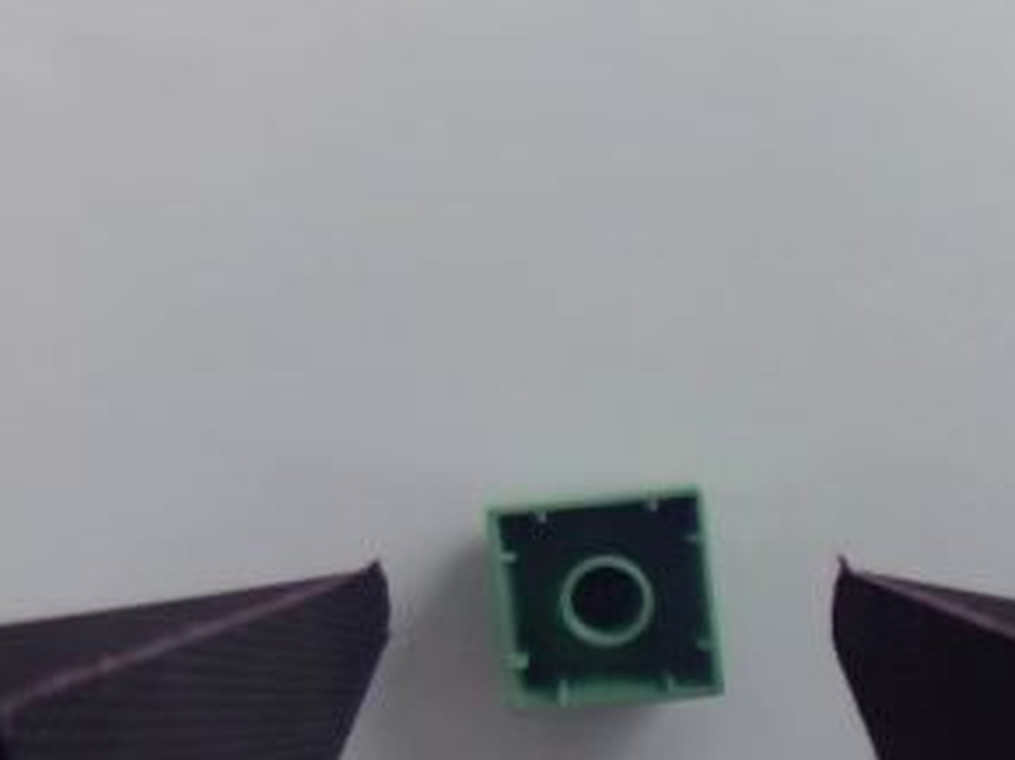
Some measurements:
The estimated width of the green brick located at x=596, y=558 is 31mm.
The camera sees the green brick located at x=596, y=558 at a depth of 114mm.
